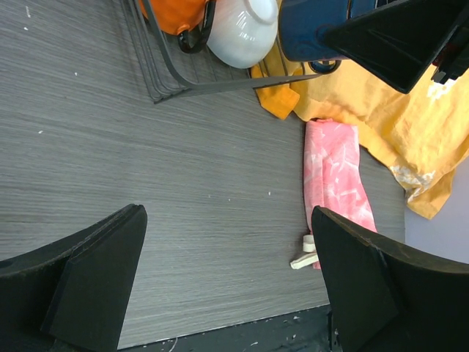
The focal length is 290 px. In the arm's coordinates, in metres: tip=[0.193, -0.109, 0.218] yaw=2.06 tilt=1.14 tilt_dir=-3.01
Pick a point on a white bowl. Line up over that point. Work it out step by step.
White bowl: pixel (243, 33)
Spot straight below the gripper: (113, 216)
Error right in the picture ≈ 0.121 m
Error up in the picture ≈ 0.228 m
Picture right, in the arm's axes = (cos(yaw), sin(yaw)) = (cos(2.06), sin(2.06)) = (-0.470, 0.883)
Picture up, in the arm's axes = (-sin(yaw), cos(yaw)) = (-0.883, -0.470)
Move = error right · picture right + error up · picture up = 0.121 · (-0.470, 0.883) + 0.228 · (-0.883, -0.470) = (-0.258, 0.000) m
Goal = tip + move = (0.193, -0.109) + (-0.258, 0.000) = (-0.065, -0.109) m
Distance to move = √((-0.258)² + 0.000²) = 0.258 m
Lined up to begin with (within 0.02 m)? 0.258 ≥ 0.02, so no
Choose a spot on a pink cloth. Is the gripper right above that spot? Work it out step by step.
Pink cloth: pixel (331, 176)
Spot straight below the gripper: (113, 216)
Error right in the picture ≈ 0.346 m
Error up in the picture ≈ 0.071 m
Picture right, in the arm's axes = (cos(yaw), sin(yaw)) = (cos(2.06), sin(2.06)) = (-0.470, 0.883)
Picture up, in the arm's axes = (-sin(yaw), cos(yaw)) = (-0.883, -0.470)
Move = error right · picture right + error up · picture up = 0.346 · (-0.470, 0.883) + 0.071 · (-0.883, -0.470) = (-0.225, 0.272) m
Goal = tip + move = (0.193, -0.109) + (-0.225, 0.272) = (-0.032, 0.163) m
Distance to move = √((-0.225)² + 0.272²) = 0.353 m
Lined up (within 0.02 m)? 0.353 ≥ 0.02, so no
